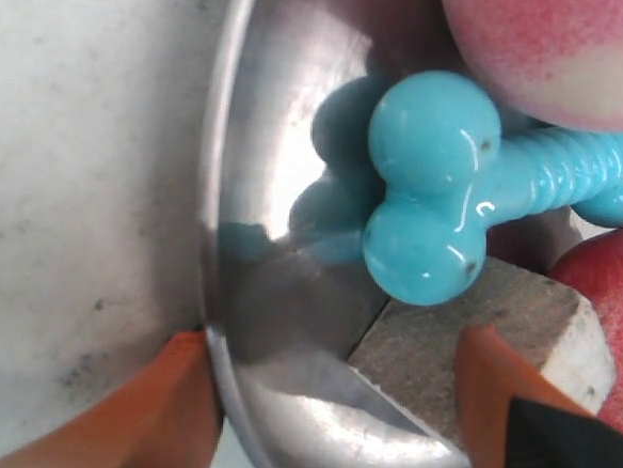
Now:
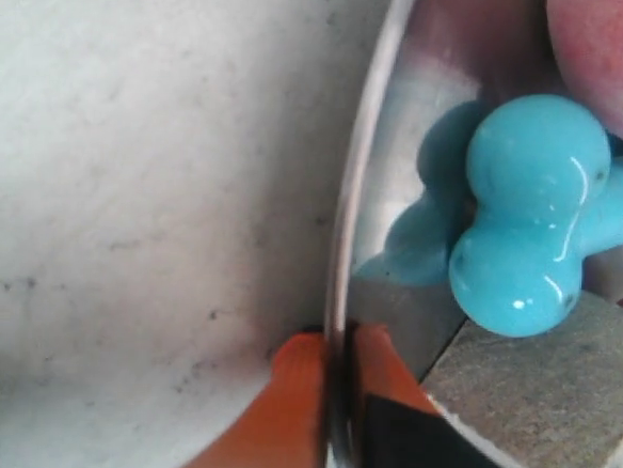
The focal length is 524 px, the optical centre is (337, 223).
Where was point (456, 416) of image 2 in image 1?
[378, 386]
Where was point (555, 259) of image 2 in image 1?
[455, 229]
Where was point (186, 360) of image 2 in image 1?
[76, 352]
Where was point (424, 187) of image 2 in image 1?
[324, 164]
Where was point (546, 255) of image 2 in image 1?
[447, 226]
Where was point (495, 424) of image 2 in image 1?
[412, 392]
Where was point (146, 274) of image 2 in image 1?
[17, 268]
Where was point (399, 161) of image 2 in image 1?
[294, 140]
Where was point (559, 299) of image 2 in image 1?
[462, 267]
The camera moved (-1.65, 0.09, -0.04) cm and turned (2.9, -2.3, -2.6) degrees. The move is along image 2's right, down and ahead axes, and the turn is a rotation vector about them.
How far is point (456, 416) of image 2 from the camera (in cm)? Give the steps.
In image 1: (378, 386)
Lens distortion: small
Without the rotation = (378, 386) rotated by (-2.9, 2.3, 2.6) degrees = (392, 418)
Disparity in x = 392 - 456 = -64 px
Pixels from centre = 392 - 337 = 55 px
Depth = (focal length * move right - pixels from centre * move ahead) / disparity = (524 * (-1.65) - 55 * (-0.04)) / (-64) = (-864.6 - (-2.2)) / (-64) = -862.4 / (-64) = 13.5 cm
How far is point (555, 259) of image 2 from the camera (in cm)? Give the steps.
In image 1: (455, 229)
Lens distortion: small
Without the rotation = (455, 229) rotated by (-2.9, 2.3, 2.6) degrees = (477, 262)
Disparity in x = 477 - 555 = -78 px
Pixels from centre = 477 - 337 = 140 px
Depth = (focal length * move right - pixels from centre * move ahead) / disparity = (524 * (-1.65) - 140 * (-0.04)) / (-78) = (-864.6 - (-5.6)) / (-78) = -859 / (-78) = 11.0 cm
